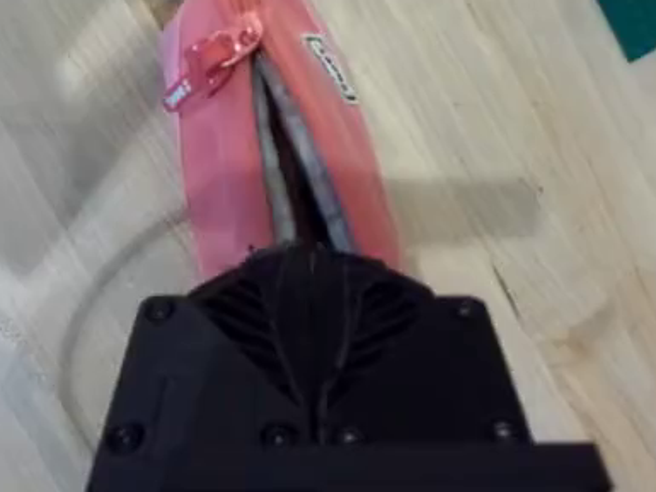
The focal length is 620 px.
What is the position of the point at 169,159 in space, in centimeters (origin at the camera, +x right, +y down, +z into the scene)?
(-8.0, -4.4, 31.1)

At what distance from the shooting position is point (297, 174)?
222mm

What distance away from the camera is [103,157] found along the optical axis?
1.011 feet

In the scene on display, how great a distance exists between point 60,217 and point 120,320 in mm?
60

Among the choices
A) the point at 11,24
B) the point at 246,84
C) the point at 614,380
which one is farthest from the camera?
the point at 614,380

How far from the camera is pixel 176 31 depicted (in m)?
0.26

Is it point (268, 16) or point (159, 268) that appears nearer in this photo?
point (268, 16)

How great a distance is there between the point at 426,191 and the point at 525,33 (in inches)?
3.74

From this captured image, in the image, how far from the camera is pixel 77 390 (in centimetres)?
31.7

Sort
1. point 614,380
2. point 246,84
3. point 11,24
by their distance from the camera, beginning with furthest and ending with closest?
point 614,380 → point 11,24 → point 246,84

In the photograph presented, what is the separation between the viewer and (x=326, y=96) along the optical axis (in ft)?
0.74

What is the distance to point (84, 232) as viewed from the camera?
1.020 ft

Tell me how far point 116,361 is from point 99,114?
0.412 feet

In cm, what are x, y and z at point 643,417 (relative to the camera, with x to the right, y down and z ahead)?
(16.6, 9.1, 33.9)

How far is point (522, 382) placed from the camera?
33.3 centimetres

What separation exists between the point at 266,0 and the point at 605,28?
19.0 cm

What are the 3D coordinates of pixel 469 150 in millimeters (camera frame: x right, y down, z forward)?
(72, -49, 320)

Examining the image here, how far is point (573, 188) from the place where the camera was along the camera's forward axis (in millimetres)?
326

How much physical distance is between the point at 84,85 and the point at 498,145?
0.694ft

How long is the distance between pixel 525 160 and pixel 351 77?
99 mm

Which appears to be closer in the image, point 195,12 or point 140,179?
point 195,12

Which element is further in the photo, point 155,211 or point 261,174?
point 155,211

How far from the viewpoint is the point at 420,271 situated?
324 millimetres
